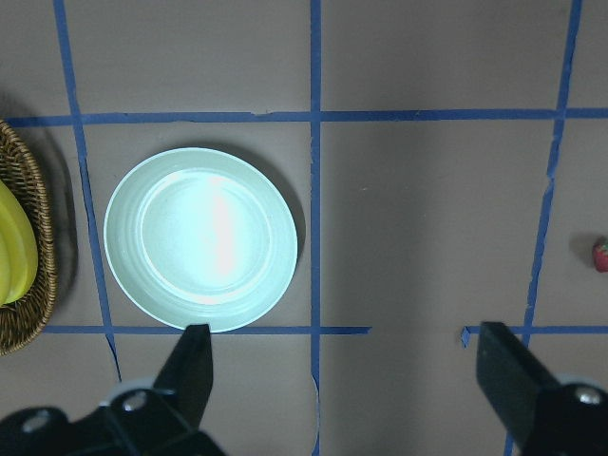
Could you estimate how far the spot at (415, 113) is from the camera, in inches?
16.9 inches.
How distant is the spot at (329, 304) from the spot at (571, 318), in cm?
27.0 centimeters.
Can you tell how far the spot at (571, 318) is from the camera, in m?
0.493 meters.
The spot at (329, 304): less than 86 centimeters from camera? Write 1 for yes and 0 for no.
1
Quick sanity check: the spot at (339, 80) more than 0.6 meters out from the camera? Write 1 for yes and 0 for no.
0
